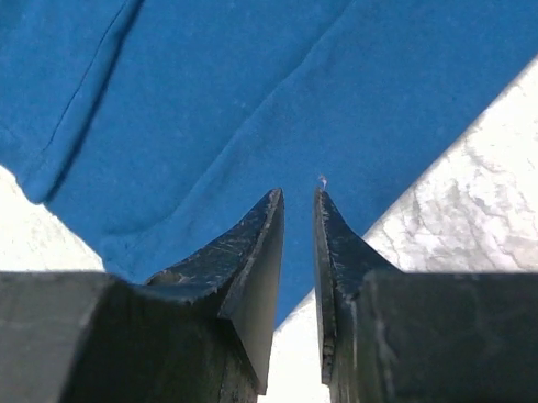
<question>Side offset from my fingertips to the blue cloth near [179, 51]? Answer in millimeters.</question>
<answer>66 mm left or so.</answer>
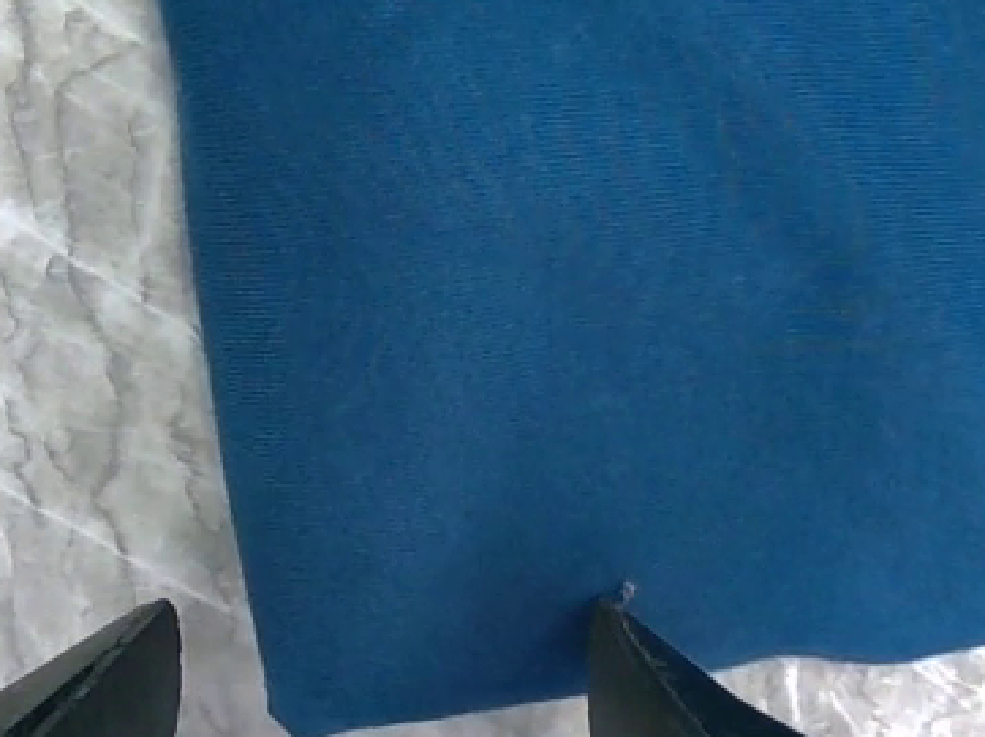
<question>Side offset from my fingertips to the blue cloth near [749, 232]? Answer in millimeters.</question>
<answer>51 mm right or so.</answer>
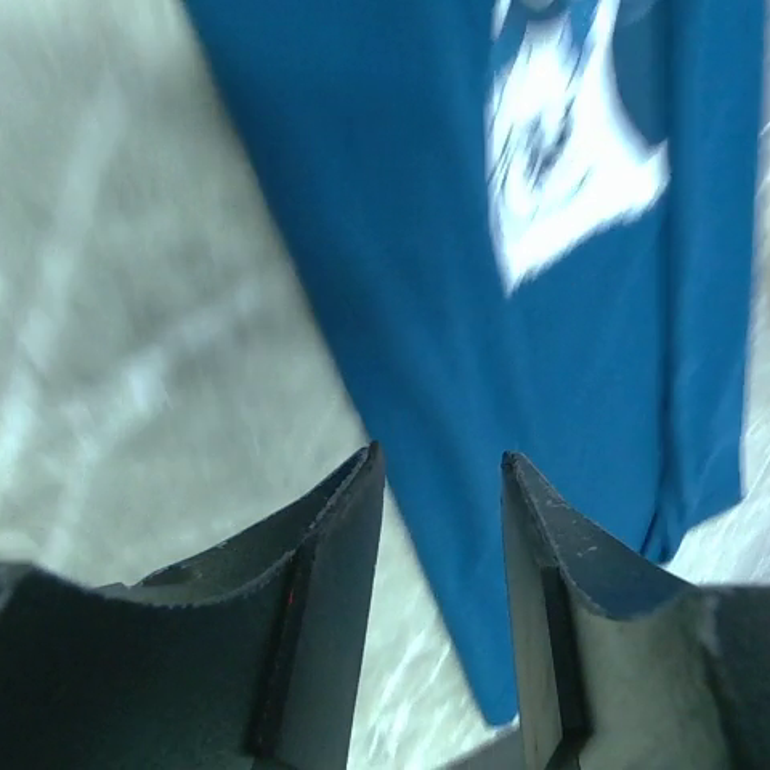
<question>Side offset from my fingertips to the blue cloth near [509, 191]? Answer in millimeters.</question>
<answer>20 mm right or so.</answer>
